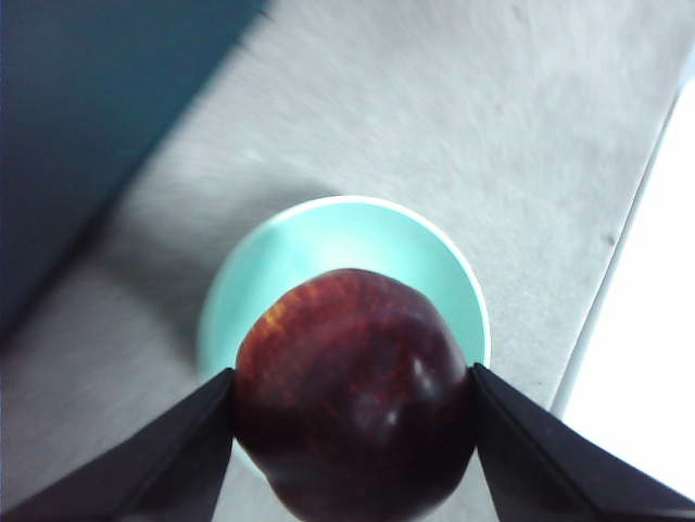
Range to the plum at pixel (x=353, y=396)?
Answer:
9.8 centimetres
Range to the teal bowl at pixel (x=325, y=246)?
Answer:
25.3 centimetres
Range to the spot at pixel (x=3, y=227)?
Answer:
23.2 centimetres
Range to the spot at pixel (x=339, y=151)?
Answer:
28.1 centimetres
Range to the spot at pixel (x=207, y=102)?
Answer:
26.9 centimetres
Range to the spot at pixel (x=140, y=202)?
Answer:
25.0 centimetres
